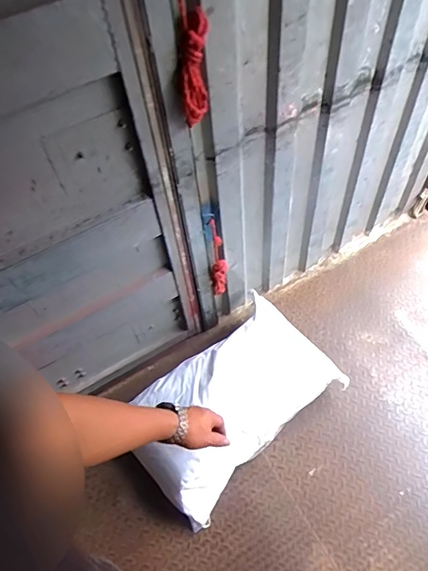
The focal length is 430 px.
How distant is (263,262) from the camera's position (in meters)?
1.554

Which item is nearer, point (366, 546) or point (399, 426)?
point (366, 546)

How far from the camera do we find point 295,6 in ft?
2.800

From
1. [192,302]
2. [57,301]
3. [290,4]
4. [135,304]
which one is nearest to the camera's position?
[290,4]

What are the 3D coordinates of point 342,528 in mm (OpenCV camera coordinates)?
(388, 734, 1289)

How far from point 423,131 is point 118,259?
3.668 feet

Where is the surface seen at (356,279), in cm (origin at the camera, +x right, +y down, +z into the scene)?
(57.5, -2.4, 172.1)

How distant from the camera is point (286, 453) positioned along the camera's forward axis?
1410 mm

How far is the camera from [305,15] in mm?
882

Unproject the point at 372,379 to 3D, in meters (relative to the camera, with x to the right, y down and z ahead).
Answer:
(0.563, 0.334, 1.517)

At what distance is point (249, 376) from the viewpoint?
1384 mm

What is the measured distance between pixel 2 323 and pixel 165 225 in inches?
19.07

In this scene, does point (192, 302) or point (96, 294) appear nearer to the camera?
point (96, 294)

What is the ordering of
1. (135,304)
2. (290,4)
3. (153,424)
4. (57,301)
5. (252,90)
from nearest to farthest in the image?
(153,424) < (290,4) < (252,90) < (57,301) < (135,304)

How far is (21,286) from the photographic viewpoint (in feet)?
3.381

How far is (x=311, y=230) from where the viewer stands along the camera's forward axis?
154.6 centimetres

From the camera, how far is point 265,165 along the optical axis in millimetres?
1172

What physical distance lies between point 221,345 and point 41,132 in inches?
34.02

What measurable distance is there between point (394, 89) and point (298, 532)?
1.324 meters

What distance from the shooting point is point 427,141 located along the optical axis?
1.511 metres

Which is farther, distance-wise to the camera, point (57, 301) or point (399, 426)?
point (399, 426)

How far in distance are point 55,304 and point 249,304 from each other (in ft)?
2.560

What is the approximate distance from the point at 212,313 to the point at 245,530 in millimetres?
707
